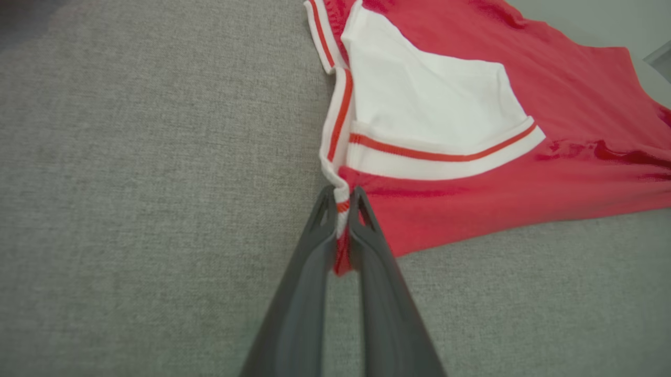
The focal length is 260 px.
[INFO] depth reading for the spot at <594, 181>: 18.5 centimetres
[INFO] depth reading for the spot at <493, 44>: 21.9 centimetres
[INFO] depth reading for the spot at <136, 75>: 12.7 centimetres
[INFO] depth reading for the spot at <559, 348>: 13.6 centimetres
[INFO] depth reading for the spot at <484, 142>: 16.4 centimetres
